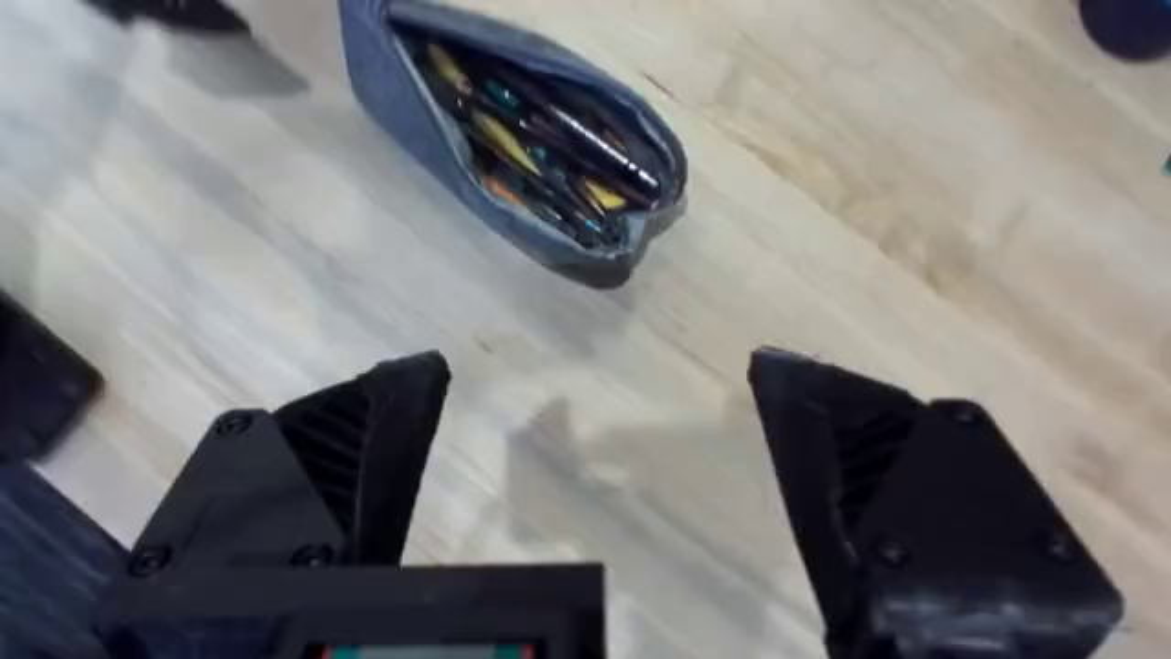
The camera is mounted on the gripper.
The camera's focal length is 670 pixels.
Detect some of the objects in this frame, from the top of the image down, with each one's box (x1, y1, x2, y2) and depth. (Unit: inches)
1. blue pencil case: [340, 0, 688, 287], 14.2 in
2. pen: [494, 66, 661, 200], 15.9 in
3. black plastic object: [0, 293, 101, 463], 16.6 in

